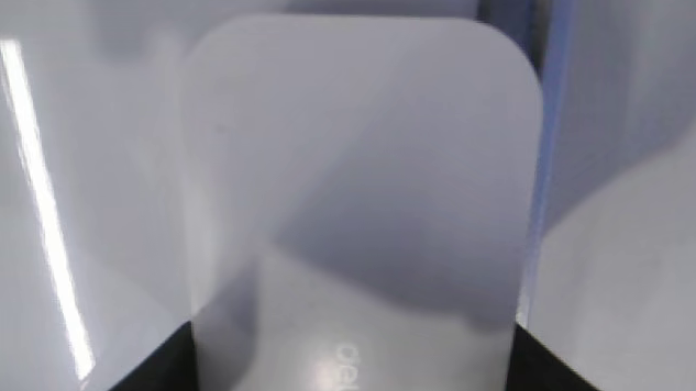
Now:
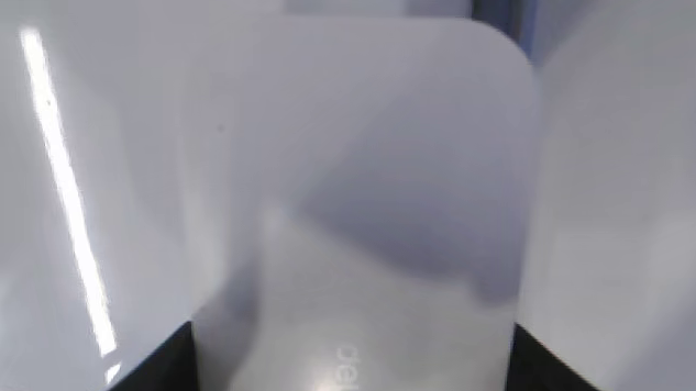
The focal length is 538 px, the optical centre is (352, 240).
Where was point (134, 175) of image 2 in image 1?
[0, 209]
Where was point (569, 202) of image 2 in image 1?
[603, 248]
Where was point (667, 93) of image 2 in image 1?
out of view
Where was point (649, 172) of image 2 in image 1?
out of view
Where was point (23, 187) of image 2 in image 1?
out of view
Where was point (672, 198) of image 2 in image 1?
out of view
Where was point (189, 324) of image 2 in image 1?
on the gripper
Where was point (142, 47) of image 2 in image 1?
out of view
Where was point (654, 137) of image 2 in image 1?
out of view
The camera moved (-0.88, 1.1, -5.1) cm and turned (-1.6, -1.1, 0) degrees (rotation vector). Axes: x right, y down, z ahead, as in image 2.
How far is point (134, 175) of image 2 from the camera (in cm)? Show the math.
Match in image 1: (0, 209)
Lens distortion: small
Without the rotation = (0, 209) rotated by (1.6, 1.1, 0) degrees = (14, 194)
Disparity in x = 14 − 134 = -120 px
Pixels from centre = 14 − 352 = -338 px
Depth = (focal length × move right − pixels from centre × move ahead) ÷ disparity = (538 × (-0.88) − (-338) × (-5.1)) ÷ (-120) = (-473.44 − 1723.8) ÷ (-120) = -2197.24 ÷ (-120) = 18.3 cm
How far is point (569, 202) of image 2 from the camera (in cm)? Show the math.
Match in image 1: (603, 248)
Lens distortion: small
Without the rotation = (603, 248) rotated by (1.6, 1.1, 0) degrees = (616, 233)
Disparity in x = 616 − 569 = 47 px
Pixels from centre = 616 − 352 = 264 px
Depth = (focal length × move right − pixels from centre × move ahead) ÷ disparity = (538 × (-0.88) − 264 × (-5.1)) ÷ 47 = (-473.44 − (-1346.4)) ÷ 47 = 872.96 ÷ 47 = 18.6 cm
